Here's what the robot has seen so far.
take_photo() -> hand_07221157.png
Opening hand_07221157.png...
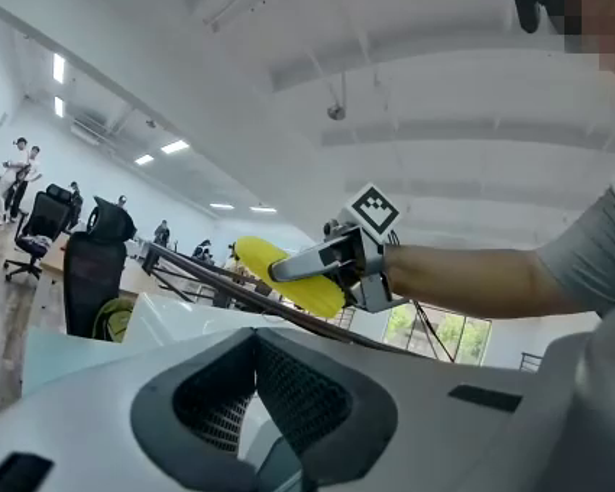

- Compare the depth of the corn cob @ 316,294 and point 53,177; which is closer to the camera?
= corn cob @ 316,294
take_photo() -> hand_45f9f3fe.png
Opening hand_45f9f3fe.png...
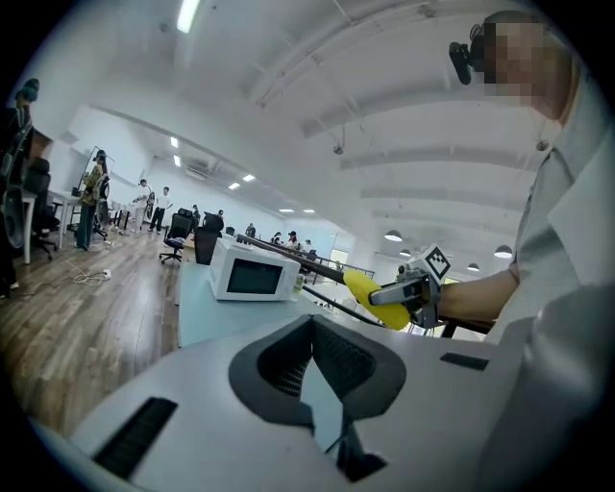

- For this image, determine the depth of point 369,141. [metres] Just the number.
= 2.62
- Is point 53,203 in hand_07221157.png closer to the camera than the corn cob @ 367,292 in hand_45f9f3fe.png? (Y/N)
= N
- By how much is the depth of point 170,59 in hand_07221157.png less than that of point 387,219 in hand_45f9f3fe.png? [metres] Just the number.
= 4.02
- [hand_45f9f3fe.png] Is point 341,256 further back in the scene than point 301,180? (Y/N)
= Y
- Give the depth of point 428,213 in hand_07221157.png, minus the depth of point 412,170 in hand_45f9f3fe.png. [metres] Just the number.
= 2.00
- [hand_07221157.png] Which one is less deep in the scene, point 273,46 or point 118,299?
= point 118,299
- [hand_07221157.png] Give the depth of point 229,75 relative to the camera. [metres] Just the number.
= 1.99
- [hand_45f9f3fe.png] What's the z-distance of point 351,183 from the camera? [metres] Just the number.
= 4.49
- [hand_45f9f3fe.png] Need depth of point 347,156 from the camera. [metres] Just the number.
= 3.31
